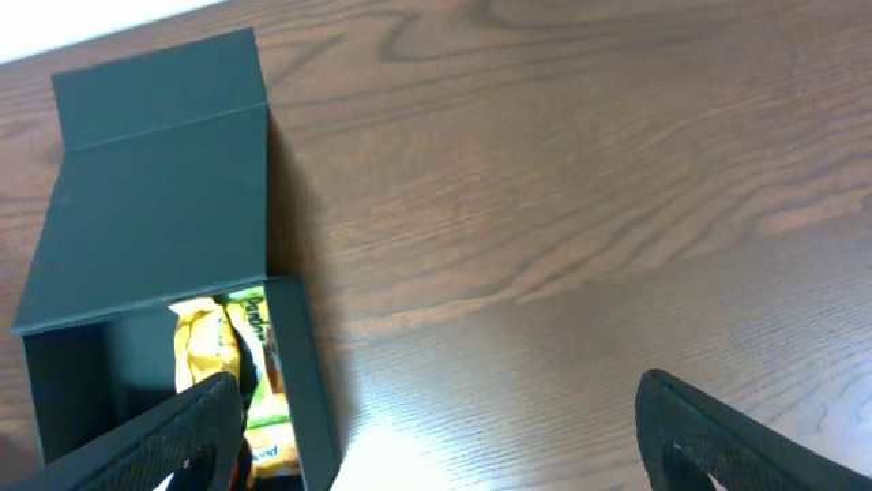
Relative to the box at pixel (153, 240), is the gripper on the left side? nope
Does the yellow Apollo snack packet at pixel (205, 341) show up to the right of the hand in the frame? nope
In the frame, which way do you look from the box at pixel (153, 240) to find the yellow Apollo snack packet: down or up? down
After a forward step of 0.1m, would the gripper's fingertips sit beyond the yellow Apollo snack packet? nope
